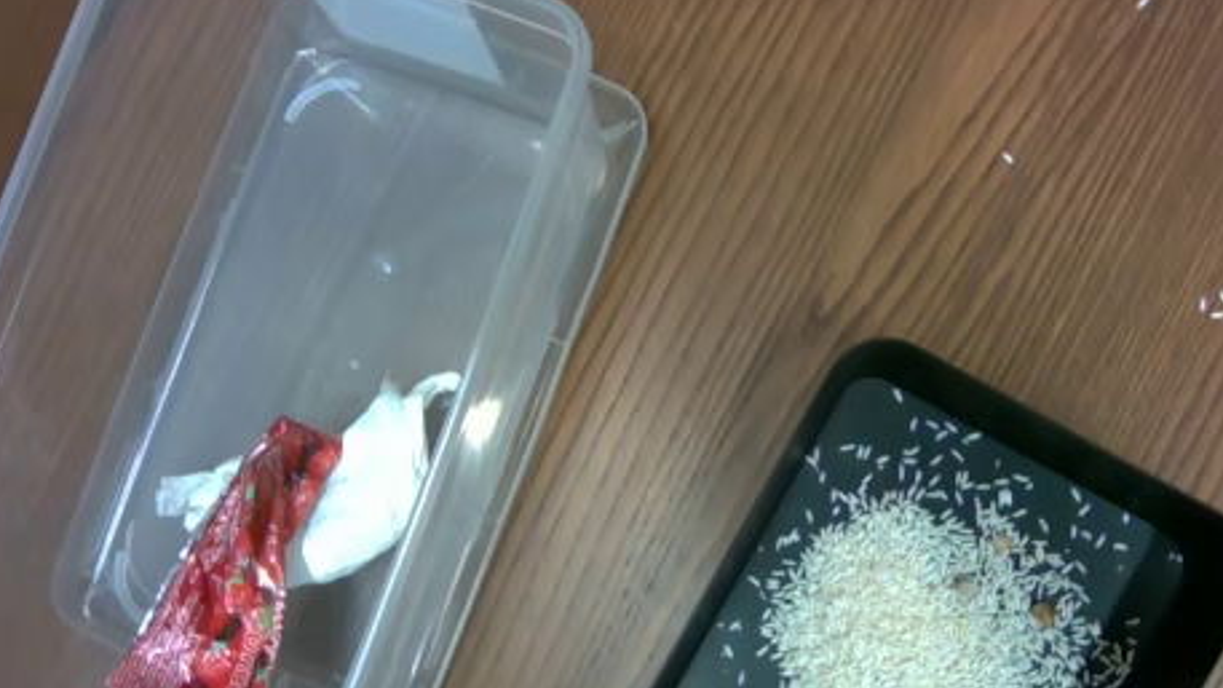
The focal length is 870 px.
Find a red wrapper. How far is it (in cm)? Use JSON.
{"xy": [191, 675], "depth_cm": 32.6}
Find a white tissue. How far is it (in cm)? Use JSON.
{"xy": [357, 520], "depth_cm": 36.3}
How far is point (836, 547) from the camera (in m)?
0.382
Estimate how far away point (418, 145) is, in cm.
39.9
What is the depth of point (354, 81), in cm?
40.0
